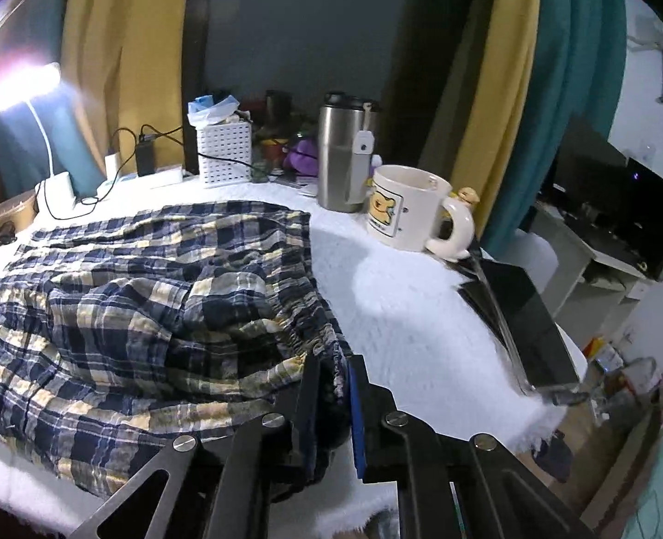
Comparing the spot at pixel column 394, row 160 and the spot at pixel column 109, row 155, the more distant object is the spot at pixel column 394, row 160.
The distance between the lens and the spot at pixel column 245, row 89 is 48.7 cm.
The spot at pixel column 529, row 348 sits 19.5 cm from the camera.
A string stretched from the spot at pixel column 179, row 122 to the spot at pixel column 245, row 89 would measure 14.9 cm.
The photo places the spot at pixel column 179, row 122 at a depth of 44.8 cm.
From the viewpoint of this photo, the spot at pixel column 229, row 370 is 14.8 cm away.
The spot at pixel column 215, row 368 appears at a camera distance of 14.8 cm.
